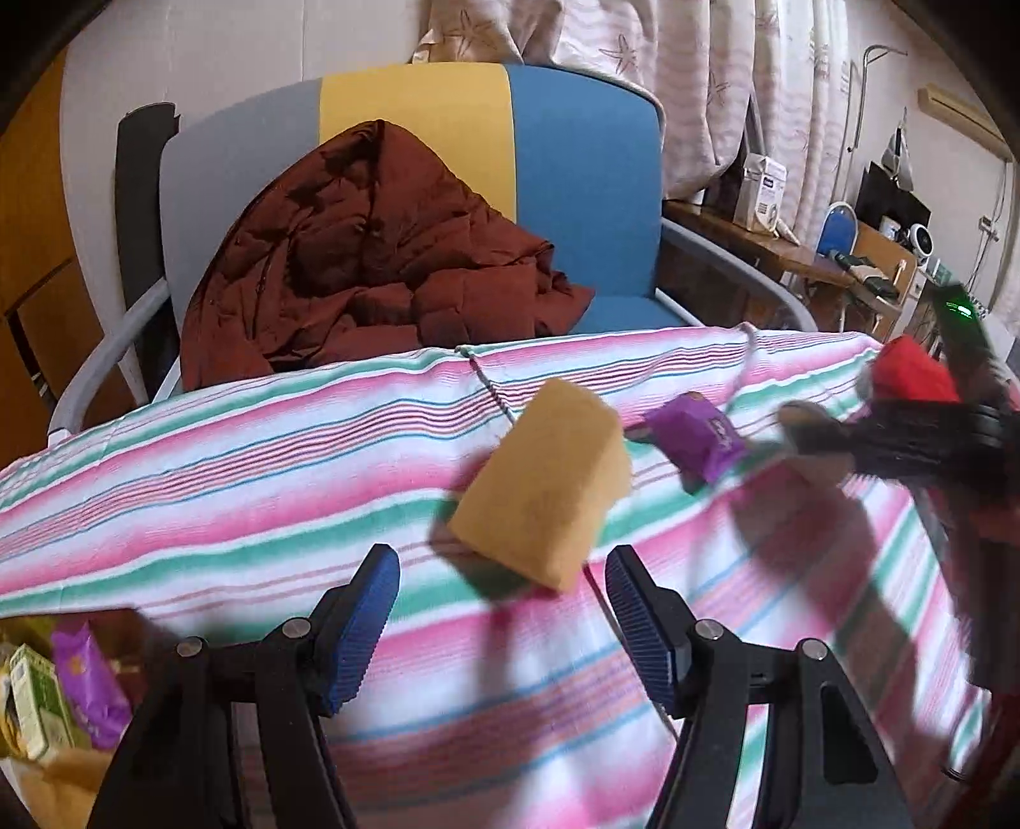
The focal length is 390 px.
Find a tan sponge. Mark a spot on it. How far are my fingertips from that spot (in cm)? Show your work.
Where the fingertips would meet: at (501, 547), depth ~ 13.1 cm
Tan sponge: at (540, 499), depth ~ 14.7 cm
Forward = object depth - fingertip depth = 14.7 - 13.1 = 1.6 cm
Right of the fingertips ~ 1.5 cm
Down from the fingertips ~ -1.4 cm
Straight-line distance = sqrt(forward**2 + right**2 + down**2) = sqrt(1.6**2 + 1.5**2 + (-1.4)**2) = 2.6 cm
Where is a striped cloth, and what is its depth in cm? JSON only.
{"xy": [214, 511], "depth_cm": 17.8}
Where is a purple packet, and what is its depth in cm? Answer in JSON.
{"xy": [692, 433], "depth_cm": 20.6}
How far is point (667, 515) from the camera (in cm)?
19.2
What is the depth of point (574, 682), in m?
0.14
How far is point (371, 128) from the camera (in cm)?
46.2
